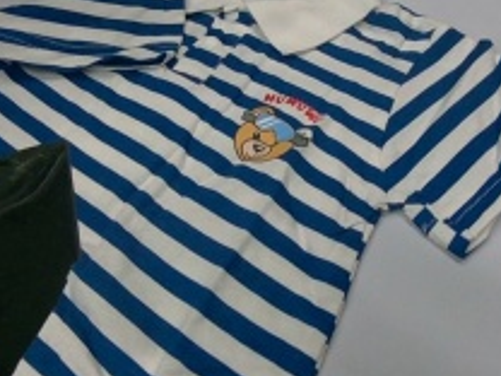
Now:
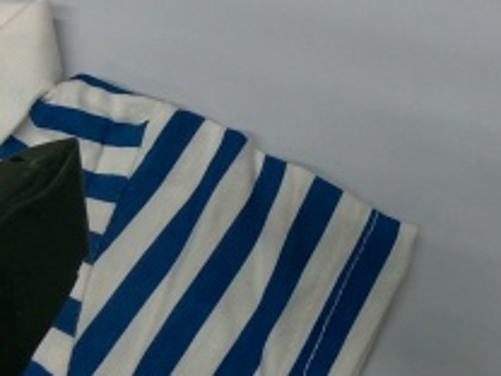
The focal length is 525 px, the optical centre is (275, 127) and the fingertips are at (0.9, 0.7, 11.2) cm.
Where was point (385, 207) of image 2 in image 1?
out of view
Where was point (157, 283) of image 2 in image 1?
[438, 99]
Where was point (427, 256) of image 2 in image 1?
out of view
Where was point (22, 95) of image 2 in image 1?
[364, 6]
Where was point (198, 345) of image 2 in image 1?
[460, 129]
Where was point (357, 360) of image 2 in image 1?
out of view
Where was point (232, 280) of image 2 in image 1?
[482, 104]
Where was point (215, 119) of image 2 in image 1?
[471, 35]
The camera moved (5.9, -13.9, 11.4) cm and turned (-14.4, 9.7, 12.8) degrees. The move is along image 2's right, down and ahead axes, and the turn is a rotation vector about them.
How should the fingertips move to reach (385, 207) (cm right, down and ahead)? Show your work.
Same point in image 1: out of view, so can't triangulate
Estimated depth ≈ 15.8 cm
Right of the camera = (x - centre x) * depth / focal length = (385 - 275) * 15.8 / 525 = 3.3 cm
Down from the camera = (y - centre y) * depth / focal length = (207 - 127) * 15.8 / 525 = 2.4 cm
Offset = (right, down, depth) - fingertips = (3.3, 2.4, 15.8) - (0.9, 0.7, 11.2) = (2.4, 1.7, 4.6) cm
Between the fingers? no
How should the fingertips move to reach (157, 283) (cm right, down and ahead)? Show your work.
Same point in image 1: (438, 99)
Lens distortion: small
Corrected for the turn = (438, 99) rotated by (14.4, -9.7, -12.8) degrees = (326, -61)
Parallax in y = -61 - 283 = -344 px
Pixels from centre = -61 - 127 = -188 px
Depth = (focal length * move down - pixels from centre * move ahead) / parallax = (525 * (-13.9) - (-188) * 11.4) / (-344) = (-7297.5 - (-2143.2)) / (-344) = -5154.3 / (-344) = 15.0 cm
Right of the camera = (x - centre x) * depth / focal length = (157 - 275) * 15.0 / 525 = -3.4 cm
Down from the camera = (y - centre y) * depth / focal length = (283 - 127) * 15.0 / 525 = 4.5 cm
Offset = (right, down, depth) - fingertips = (-3.4, 4.5, 15.0) - (0.9, 0.7, 11.2) = (-4.3, 3.8, 3.8) cm
Between the fingers? no
